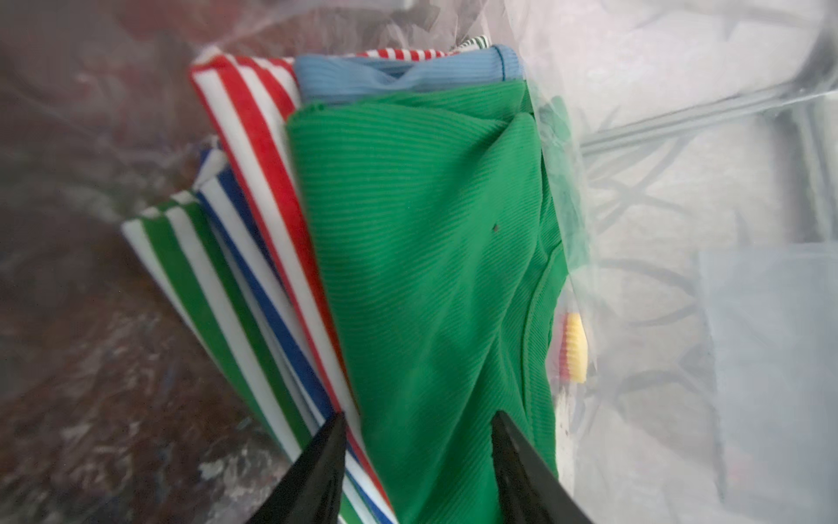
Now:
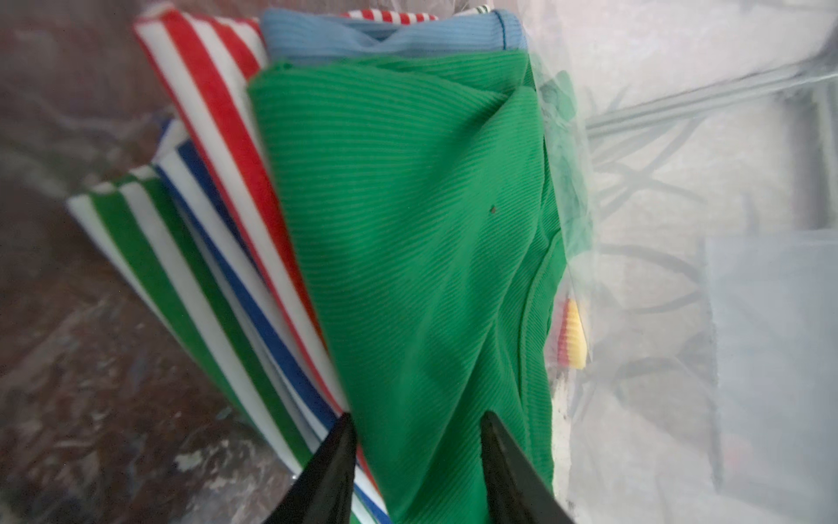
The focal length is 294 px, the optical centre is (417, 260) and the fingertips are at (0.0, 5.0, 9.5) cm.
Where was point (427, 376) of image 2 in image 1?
[434, 383]
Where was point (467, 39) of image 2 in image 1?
[471, 73]
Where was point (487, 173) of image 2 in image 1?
[490, 194]
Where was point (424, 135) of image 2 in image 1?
[434, 162]
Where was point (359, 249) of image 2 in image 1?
[377, 268]
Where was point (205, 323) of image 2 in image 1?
[233, 336]
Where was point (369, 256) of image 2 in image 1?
[385, 273]
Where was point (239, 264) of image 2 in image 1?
[267, 281]
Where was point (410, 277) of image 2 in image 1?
[421, 293]
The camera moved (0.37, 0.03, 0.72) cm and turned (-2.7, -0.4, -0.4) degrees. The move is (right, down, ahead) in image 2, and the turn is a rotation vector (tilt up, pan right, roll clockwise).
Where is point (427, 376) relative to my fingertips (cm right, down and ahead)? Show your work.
Same point in image 1: (434, 383)
Lens distortion: small
With the camera's turn undone = (434, 383) rotated by (2.7, 0.4, 0.4) degrees = (435, 367)
Shift in y = 367 - 376 = -9 px, too small to triangulate
Estimated depth ~ 9.6 cm
Right of the camera ~ 0.3 cm
Down from the camera ~ 3.5 cm
From the fingertips = (right, down, depth) - fingertips = (0.3, 3.5, 9.6) - (0.0, 5.0, 9.5) = (0.3, -1.5, 0.1) cm
Between the fingers? maybe
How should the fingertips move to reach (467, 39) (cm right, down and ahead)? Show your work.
Same point in image 1: (471, 73)
Lens distortion: small
With the camera's turn undone = (471, 73) rotated by (2.7, 0.4, 0.4) degrees = (476, 53)
Shift in y = 53 - 39 = 14 px
Pixels from centre = 53 - 260 = -207 px
Depth = (focal length * move down - pixels from centre * move ahead) / shift = (294 * 0.03 - (-207) * 0.72) / 14 = (8.82 - (-149.04)) / 14 = 157.86 / 14 = 11.3 cm
Right of the camera ~ 1.9 cm
Down from the camera ~ -7.9 cm
From the fingertips = (right, down, depth) - fingertips = (1.9, -7.9, 11.3) - (0.0, 5.0, 9.5) = (1.9, -12.9, 1.8) cm
Between the fingers? no
